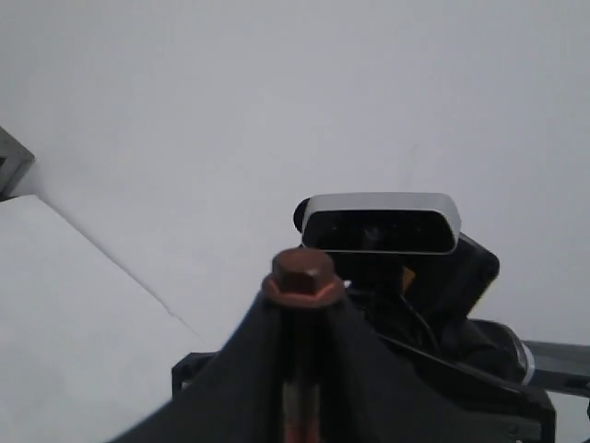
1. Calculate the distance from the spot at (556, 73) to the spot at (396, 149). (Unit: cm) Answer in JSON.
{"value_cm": 23.6}
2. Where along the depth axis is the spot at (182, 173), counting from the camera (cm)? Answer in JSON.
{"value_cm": 74.4}
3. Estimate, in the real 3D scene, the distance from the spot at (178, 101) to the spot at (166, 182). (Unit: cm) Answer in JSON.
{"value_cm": 13.1}
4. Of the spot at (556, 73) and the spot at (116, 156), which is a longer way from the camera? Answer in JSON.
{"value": "spot at (116, 156)"}
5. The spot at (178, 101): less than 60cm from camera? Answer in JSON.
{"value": false}
